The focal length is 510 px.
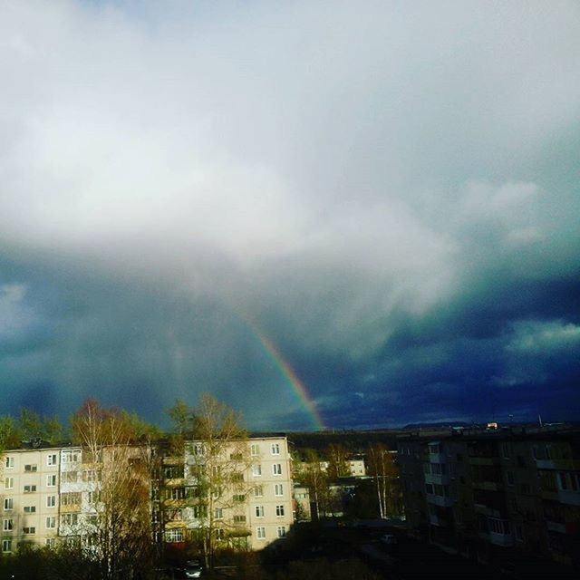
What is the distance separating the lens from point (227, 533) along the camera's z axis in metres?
49.6

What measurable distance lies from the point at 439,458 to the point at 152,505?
33.8 meters

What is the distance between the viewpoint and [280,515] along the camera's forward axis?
59656mm

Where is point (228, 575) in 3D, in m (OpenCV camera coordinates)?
(-5.32, 24.85, 43.94)

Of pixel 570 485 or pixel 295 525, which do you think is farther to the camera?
pixel 295 525

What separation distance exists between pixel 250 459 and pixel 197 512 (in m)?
7.30

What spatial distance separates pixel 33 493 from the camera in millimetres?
61531

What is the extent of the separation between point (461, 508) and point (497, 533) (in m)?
6.90

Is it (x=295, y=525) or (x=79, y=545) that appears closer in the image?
(x=79, y=545)

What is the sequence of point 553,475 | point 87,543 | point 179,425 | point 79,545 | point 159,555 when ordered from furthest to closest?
1. point 179,425
2. point 553,475
3. point 159,555
4. point 87,543
5. point 79,545

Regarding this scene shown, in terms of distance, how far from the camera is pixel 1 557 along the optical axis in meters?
54.8

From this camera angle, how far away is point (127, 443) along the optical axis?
48500mm

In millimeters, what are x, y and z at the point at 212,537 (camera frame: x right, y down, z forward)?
(-7485, 23943, 48844)

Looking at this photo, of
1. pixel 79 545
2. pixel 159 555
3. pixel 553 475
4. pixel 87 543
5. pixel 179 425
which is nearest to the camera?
pixel 79 545

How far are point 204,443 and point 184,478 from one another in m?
5.77

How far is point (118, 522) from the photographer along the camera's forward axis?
24.1 metres

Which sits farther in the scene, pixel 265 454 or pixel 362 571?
pixel 265 454

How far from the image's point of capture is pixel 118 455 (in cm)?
4506

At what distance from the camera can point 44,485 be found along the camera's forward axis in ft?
203

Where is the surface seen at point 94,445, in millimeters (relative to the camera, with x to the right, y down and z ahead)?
(-17236, 13717, 44625)

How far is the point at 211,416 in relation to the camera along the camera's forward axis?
51344mm

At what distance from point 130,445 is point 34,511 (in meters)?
19.3

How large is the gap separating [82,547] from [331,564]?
2244cm
